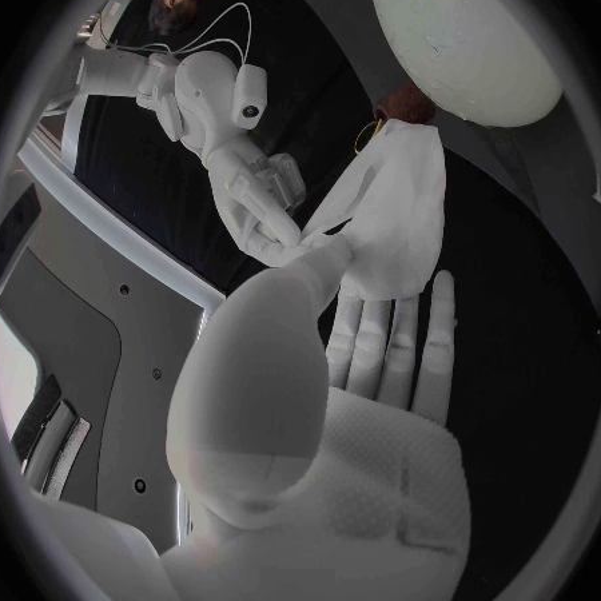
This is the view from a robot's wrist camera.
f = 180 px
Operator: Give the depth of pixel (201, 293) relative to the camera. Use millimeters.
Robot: ~1580 millimeters.
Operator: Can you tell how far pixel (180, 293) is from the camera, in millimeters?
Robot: ~1405 millimeters.
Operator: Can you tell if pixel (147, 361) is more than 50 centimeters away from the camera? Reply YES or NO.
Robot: YES.
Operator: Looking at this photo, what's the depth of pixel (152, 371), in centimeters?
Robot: ~100.7 centimeters.
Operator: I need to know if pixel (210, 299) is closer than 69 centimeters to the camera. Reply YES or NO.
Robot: NO.
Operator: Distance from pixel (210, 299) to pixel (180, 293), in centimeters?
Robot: ~30.2 centimeters.
